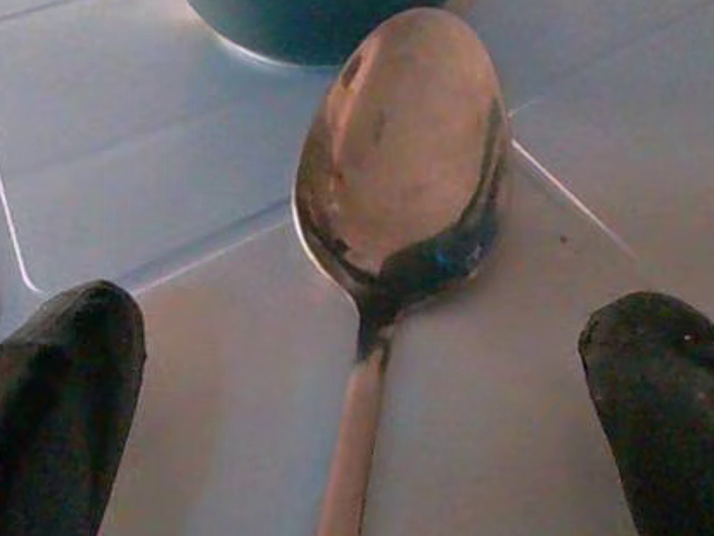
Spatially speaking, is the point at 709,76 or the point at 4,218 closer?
the point at 4,218

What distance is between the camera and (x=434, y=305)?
0.12m

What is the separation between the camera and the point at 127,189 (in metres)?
0.14

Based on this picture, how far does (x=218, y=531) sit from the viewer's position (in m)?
0.10

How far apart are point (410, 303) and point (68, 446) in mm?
67

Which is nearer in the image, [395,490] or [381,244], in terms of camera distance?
[395,490]

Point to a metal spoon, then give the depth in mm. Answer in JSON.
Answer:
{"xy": [400, 158], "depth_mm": 121}

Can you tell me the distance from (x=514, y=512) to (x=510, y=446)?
0.01 metres

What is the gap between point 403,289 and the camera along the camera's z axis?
0.12 metres

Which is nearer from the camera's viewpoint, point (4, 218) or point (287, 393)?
point (287, 393)

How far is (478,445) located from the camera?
10.6 cm

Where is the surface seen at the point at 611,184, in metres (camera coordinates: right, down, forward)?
(0.051, -0.017, 0.146)

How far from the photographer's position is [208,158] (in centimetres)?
14.8

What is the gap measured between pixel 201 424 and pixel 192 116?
0.08 metres

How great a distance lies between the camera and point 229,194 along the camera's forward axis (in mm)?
141

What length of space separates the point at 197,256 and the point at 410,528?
6.2cm

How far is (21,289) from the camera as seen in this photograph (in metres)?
0.12

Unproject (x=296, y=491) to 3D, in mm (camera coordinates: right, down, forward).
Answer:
(-9, 32, 101)
